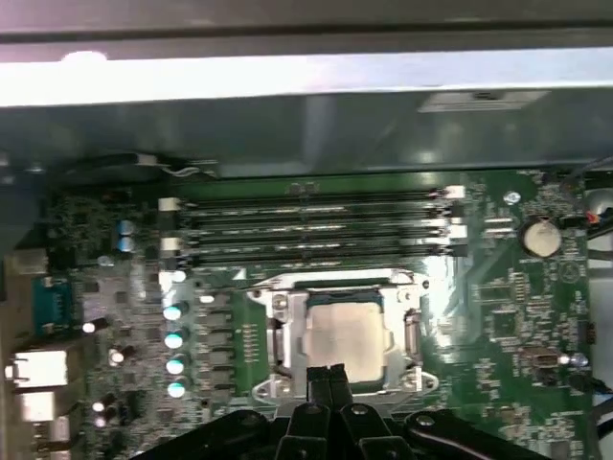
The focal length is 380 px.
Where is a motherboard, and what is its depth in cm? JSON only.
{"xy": [188, 299], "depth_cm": 20.9}
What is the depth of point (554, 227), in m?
0.21
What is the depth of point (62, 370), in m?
0.18
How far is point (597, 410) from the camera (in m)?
0.20
